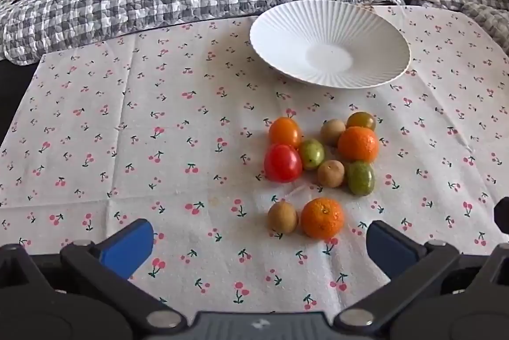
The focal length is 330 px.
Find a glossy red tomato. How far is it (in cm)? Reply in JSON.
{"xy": [282, 160], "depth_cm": 29.6}
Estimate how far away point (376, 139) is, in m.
0.316
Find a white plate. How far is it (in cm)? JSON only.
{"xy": [321, 42], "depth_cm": 45.6}
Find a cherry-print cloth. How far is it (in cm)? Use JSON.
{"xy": [153, 124], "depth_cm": 37.1}
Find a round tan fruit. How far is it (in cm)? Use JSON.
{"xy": [282, 219], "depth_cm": 26.9}
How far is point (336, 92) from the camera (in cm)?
39.8
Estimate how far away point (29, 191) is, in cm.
30.6
